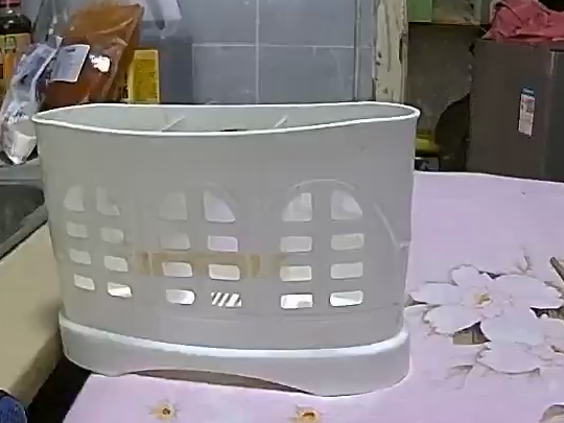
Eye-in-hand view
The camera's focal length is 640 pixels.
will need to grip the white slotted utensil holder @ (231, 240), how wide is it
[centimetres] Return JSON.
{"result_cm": 17.7}
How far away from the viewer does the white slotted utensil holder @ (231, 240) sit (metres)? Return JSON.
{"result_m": 0.281}
